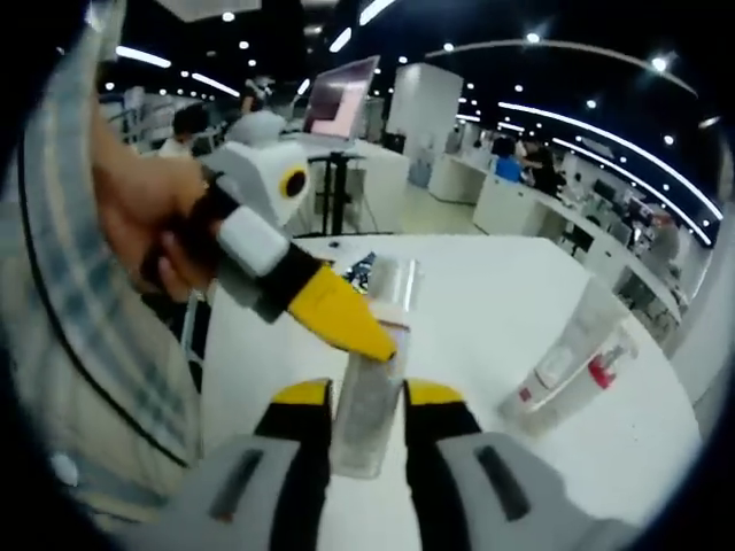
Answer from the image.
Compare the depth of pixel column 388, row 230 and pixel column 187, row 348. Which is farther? Pixel column 388, row 230
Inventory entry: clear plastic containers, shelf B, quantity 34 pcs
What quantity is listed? 34 pcs
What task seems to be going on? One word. Grasping
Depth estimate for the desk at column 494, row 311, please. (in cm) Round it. 39 centimetres
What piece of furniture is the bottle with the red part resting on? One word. Table
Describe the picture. Yellow-tipped gripper jaws reach toward a clear container on a white table, while a person holds another yellow-tipped gripper in a large, busy office.
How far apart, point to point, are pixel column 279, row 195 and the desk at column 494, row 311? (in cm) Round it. 40 centimetres
